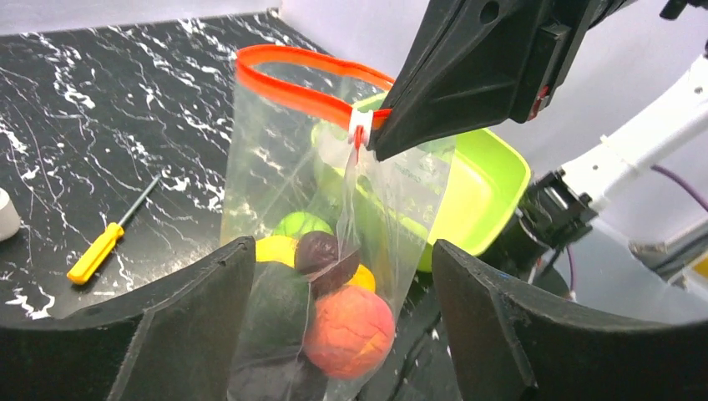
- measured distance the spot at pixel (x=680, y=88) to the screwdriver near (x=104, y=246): 63.0 cm
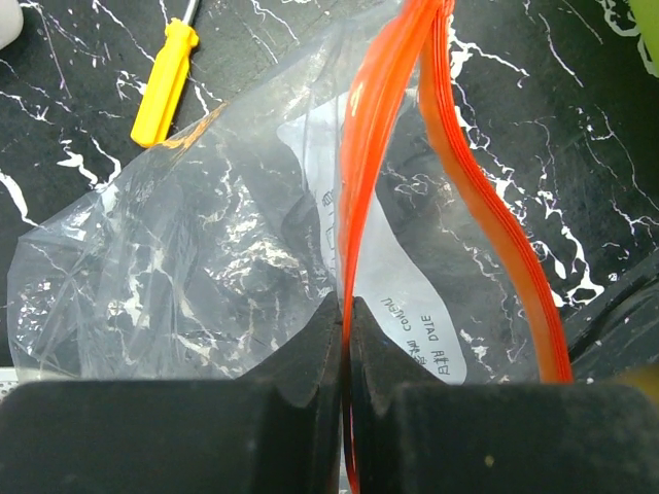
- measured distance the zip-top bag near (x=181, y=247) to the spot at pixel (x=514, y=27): 24.5 cm
